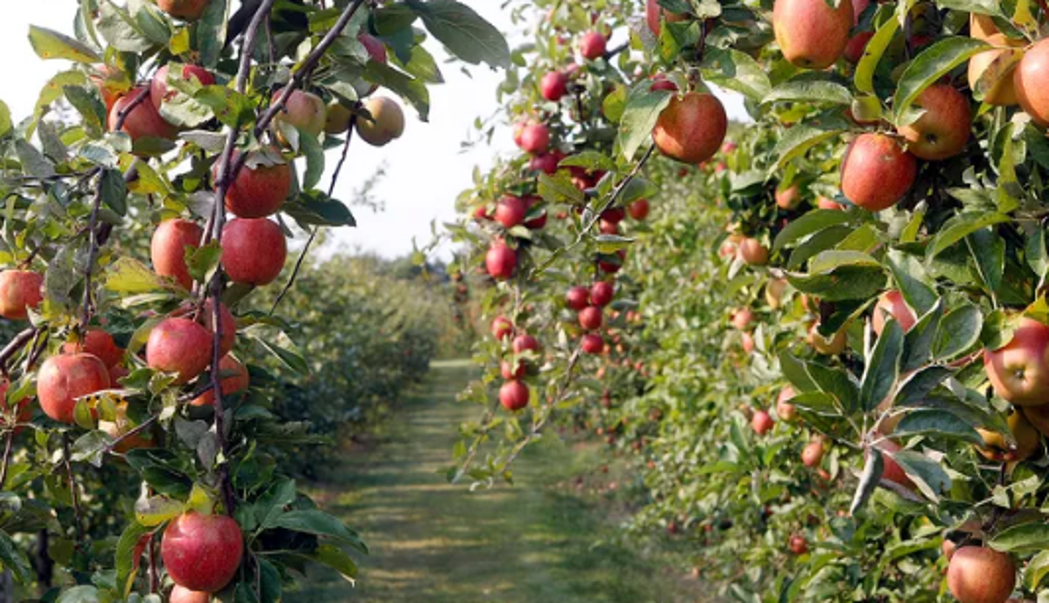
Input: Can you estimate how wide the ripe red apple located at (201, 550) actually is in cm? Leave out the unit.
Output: 7.0
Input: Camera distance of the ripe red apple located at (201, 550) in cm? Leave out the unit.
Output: 101.6
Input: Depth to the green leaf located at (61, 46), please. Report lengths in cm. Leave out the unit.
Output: 122.2
